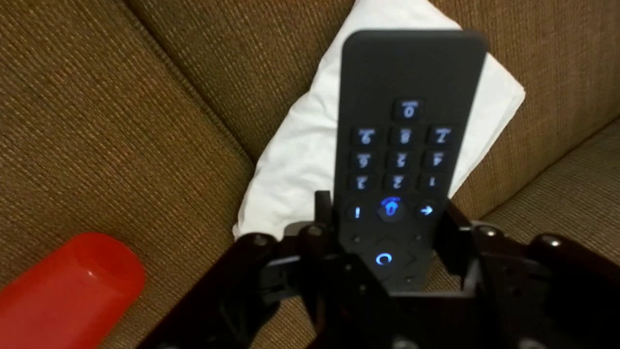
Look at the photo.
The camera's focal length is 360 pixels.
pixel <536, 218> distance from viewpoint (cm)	37.9
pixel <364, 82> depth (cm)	11.2
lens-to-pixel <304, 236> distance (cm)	12.2
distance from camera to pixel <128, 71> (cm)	23.0
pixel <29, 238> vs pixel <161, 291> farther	pixel <161, 291>
